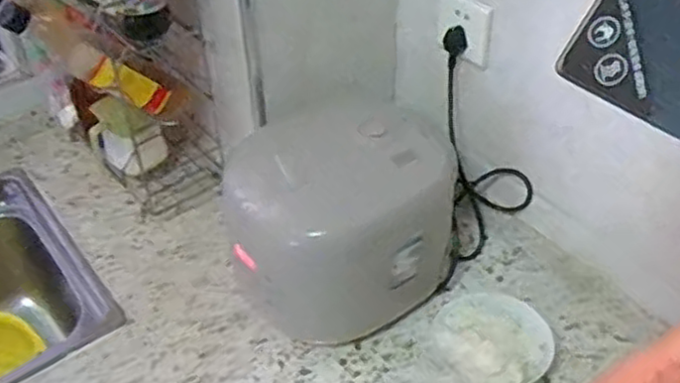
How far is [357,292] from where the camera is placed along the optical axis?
81.8 cm

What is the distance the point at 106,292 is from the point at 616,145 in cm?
67.5

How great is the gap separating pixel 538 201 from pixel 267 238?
1.200ft

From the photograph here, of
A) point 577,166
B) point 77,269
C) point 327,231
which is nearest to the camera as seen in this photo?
point 327,231

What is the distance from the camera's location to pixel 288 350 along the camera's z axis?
2.816 feet

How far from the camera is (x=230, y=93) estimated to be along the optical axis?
0.963 m

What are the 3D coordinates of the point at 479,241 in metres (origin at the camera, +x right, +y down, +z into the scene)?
(0.193, 0.069, 0.978)

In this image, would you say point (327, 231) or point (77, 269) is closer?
point (327, 231)

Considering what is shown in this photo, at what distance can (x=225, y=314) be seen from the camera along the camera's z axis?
897 mm

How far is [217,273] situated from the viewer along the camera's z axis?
37.22 inches

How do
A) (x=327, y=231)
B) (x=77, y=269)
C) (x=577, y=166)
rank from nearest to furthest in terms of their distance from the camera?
1. (x=327, y=231)
2. (x=577, y=166)
3. (x=77, y=269)

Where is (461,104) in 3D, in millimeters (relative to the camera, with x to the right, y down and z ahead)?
(160, -114, 930)

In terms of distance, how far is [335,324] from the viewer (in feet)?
2.759

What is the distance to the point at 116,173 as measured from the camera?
3.427 feet

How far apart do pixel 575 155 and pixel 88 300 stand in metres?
0.663

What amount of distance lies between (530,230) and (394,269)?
0.805ft

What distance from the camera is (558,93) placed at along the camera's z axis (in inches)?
34.01

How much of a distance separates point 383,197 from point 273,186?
6.47 inches

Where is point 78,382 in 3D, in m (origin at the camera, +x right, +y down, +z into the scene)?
(-0.306, 0.223, 0.826)

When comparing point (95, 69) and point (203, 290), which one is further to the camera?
point (203, 290)

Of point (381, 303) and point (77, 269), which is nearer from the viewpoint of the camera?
point (381, 303)

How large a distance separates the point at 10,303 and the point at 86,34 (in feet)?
1.589

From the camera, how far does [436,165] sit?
2.541 feet
